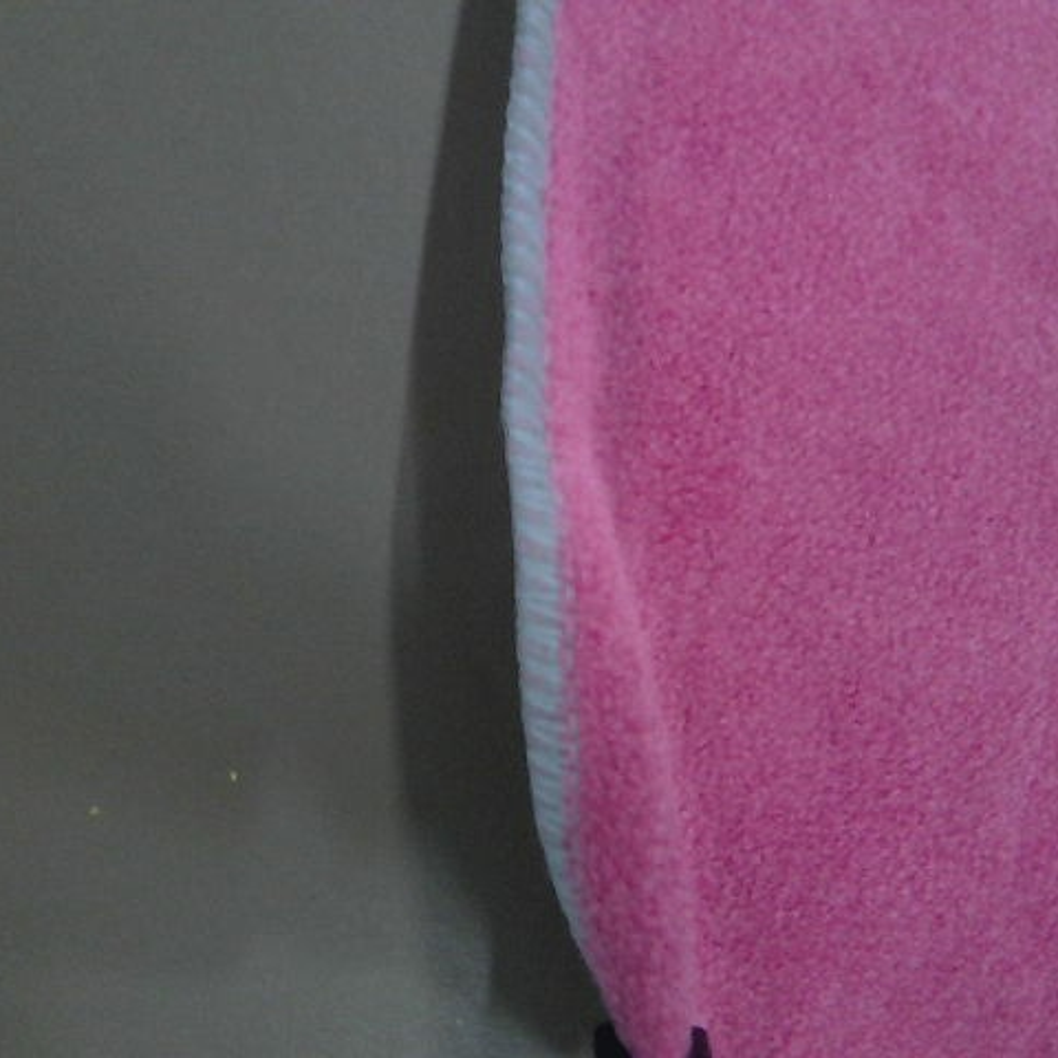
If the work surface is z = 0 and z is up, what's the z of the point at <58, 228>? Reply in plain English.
It's 0.0 cm up.
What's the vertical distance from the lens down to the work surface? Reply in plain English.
It's 15.5 cm up.
